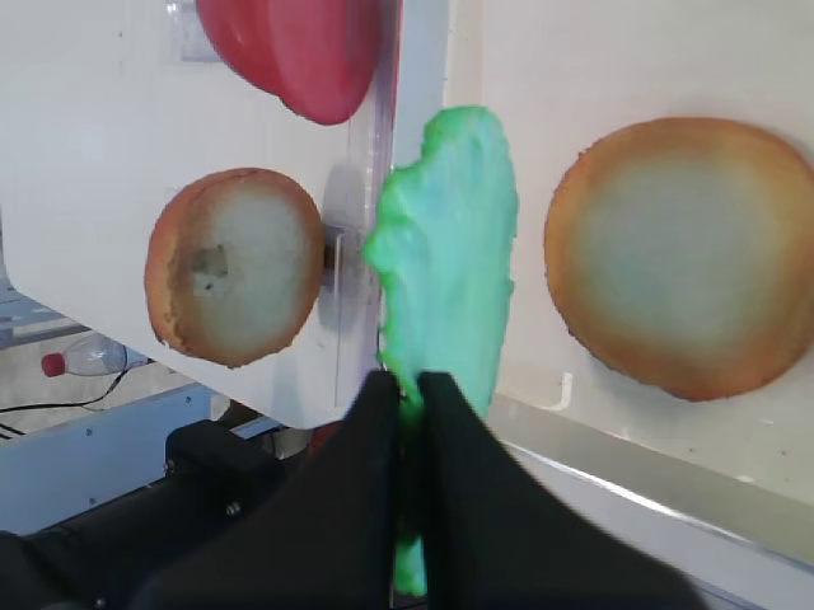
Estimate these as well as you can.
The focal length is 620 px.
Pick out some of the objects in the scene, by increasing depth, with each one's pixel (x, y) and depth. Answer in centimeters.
bread bun: [679, 252]; 21.6 cm
white tray: [561, 76]; 25.2 cm
red plastic object: [319, 57]; 25.7 cm
bread bun: [234, 264]; 28.0 cm
white tray: [108, 108]; 44.6 cm
red plastic object: [52, 365]; 87.6 cm
clear plastic bottle: [94, 355]; 89.8 cm

